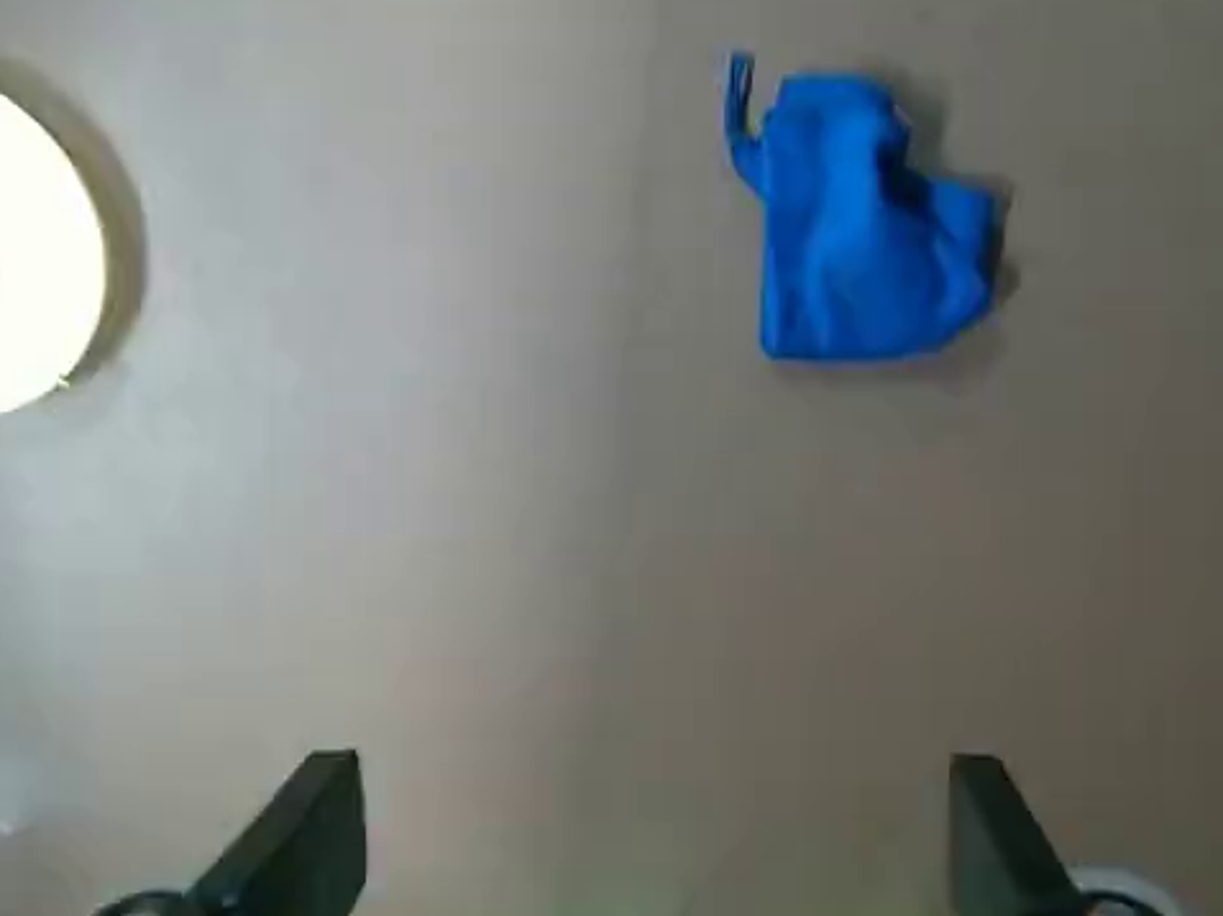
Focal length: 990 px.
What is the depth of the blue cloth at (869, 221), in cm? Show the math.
Actual size ~ 14.4 cm
Edges: (845, 76), (892, 356)
Size in the image = sqrt((892 - 845)**2 + (356 - 76)**2) = 284 px
Distance from the camera = focal length * actual size / size in the image = 990 * 14.4 / 284 = 50.2 cm
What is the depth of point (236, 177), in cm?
52.1
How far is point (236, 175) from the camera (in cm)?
52.1
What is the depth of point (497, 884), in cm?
62.6
